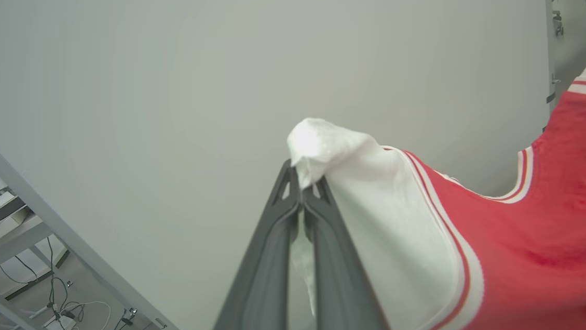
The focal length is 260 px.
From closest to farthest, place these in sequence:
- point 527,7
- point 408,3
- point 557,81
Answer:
1. point 408,3
2. point 527,7
3. point 557,81

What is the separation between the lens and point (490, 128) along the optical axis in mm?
612

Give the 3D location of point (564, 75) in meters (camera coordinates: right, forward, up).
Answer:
(0.705, 0.612, 0.230)

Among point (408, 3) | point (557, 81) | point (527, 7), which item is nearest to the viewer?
point (408, 3)

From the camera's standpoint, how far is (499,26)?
51.4cm

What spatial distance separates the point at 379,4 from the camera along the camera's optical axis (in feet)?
1.414

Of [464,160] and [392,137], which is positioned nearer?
[392,137]

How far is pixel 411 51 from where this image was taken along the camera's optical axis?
490 mm

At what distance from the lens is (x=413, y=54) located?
493mm

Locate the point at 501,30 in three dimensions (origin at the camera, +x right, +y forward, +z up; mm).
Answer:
(454, 518, 292)

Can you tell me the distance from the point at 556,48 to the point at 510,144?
0.253 m

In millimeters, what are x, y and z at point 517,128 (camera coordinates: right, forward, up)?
(582, 637, 95)

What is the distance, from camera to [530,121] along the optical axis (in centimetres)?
63.9

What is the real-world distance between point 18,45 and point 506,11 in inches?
33.67

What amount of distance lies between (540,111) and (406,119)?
41.4 centimetres

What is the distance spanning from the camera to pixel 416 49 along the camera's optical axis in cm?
49.1

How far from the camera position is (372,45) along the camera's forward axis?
0.460 m

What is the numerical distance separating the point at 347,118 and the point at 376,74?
102 millimetres

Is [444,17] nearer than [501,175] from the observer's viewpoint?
Yes

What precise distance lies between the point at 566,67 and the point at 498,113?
0.235 metres

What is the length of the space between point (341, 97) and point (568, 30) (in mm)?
614

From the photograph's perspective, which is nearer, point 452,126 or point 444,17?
point 444,17

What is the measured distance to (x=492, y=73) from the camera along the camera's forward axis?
0.555 m
